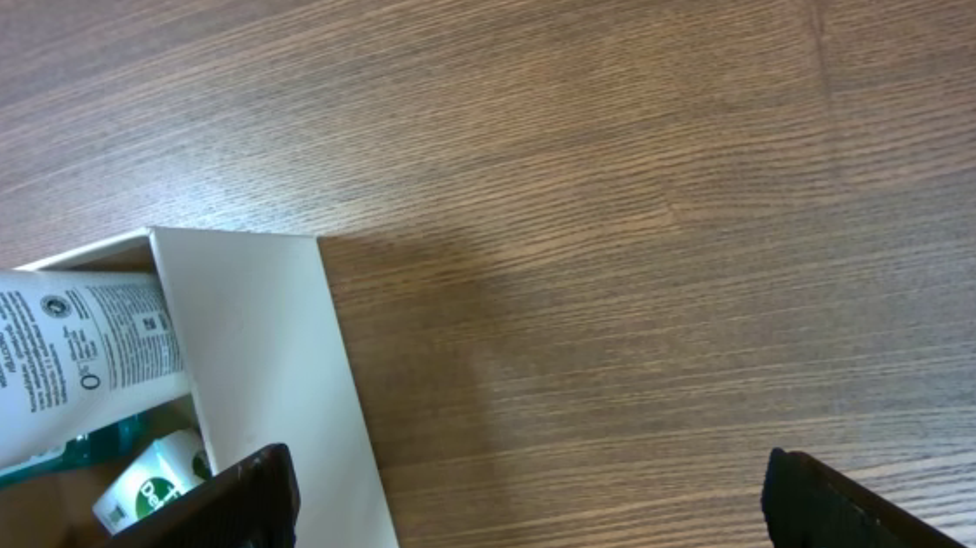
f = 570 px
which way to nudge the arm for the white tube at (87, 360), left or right left
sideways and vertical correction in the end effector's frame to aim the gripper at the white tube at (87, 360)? left 14.3 cm, down 2.8 cm
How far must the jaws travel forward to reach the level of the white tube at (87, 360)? 7.4 cm
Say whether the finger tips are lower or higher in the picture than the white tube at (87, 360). lower
